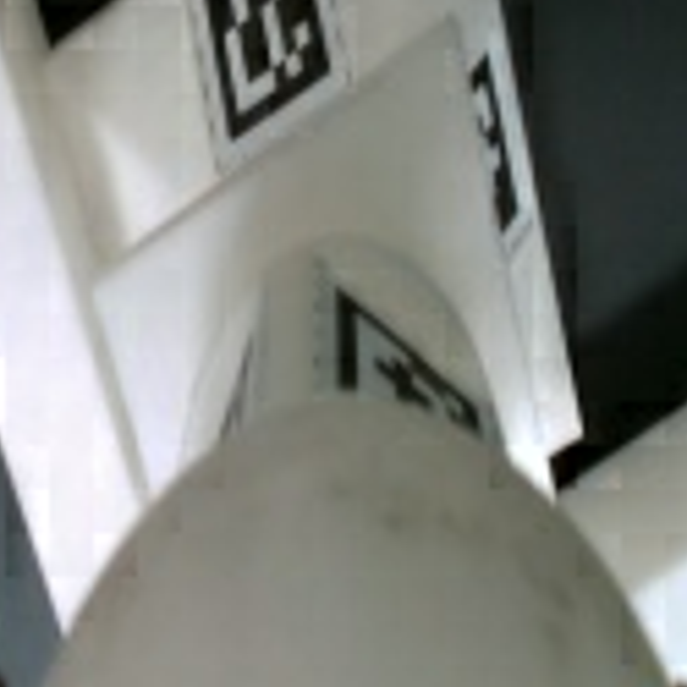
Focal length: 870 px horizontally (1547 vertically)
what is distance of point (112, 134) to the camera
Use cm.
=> 17.3 cm
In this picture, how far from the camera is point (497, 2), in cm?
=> 17.9 cm
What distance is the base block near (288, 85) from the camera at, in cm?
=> 16.8 cm
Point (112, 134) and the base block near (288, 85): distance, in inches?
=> 1.4 in
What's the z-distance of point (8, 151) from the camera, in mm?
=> 150 mm
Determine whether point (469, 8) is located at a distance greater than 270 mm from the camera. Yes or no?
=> no
